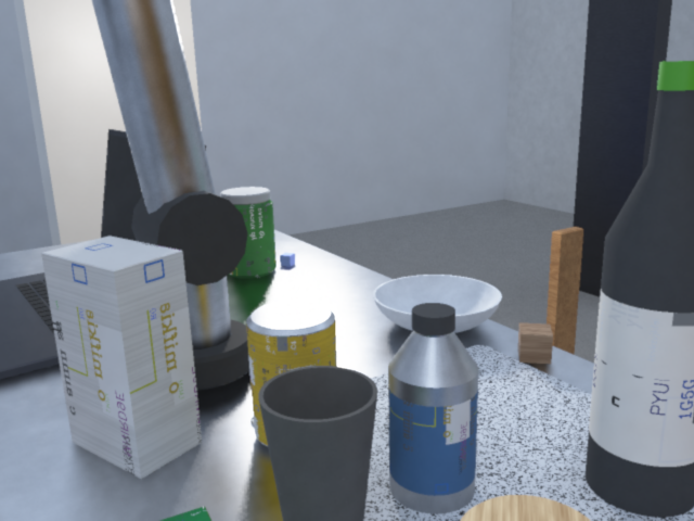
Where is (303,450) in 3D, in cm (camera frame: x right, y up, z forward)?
(-2.7, -11.6, 39.6)

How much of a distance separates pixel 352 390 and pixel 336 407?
20mm

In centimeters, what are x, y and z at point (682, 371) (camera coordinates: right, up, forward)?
(21.5, -7.1, 42.3)

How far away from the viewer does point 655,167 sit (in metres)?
0.419

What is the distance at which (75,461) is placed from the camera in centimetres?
53.8

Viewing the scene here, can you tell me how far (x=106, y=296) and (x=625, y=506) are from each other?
0.398m

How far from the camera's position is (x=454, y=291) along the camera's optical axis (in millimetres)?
859

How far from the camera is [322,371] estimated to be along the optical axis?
18.06 inches

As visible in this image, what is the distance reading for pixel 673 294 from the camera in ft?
1.345

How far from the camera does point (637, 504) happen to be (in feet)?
1.495

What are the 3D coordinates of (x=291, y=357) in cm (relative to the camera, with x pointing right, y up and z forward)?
(-4.4, -7.6, 51.2)

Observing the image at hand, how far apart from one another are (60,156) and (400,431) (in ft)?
6.368

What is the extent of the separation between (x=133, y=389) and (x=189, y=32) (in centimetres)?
196.5

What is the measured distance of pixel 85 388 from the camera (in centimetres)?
52.9

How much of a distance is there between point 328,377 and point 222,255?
22.7 centimetres

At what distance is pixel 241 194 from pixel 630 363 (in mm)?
663

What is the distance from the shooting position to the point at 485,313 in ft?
2.438

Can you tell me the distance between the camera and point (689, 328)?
0.415m
